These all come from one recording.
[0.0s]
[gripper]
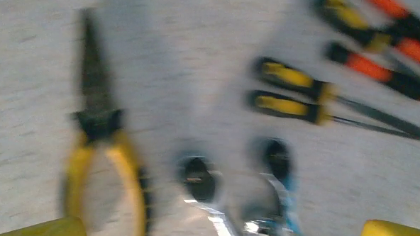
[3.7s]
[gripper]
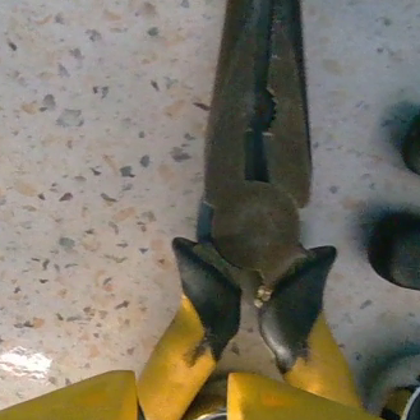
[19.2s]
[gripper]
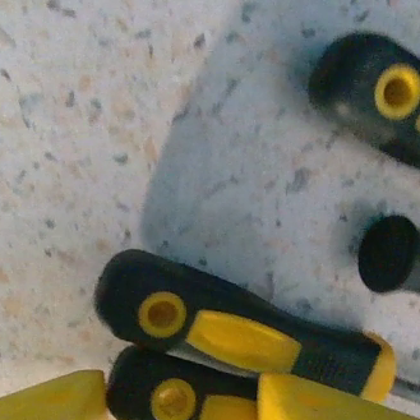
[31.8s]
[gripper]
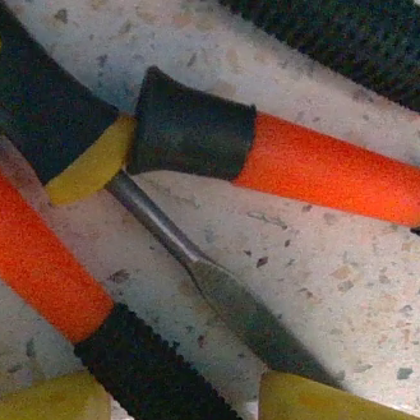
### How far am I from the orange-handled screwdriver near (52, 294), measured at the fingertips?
34 mm.

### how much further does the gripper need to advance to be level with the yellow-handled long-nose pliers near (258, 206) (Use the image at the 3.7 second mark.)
23 mm.

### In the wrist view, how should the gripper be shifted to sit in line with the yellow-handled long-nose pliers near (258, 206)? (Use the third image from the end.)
15 mm right / 29 mm up.

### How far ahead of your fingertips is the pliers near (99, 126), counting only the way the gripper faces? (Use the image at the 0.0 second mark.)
88 mm.

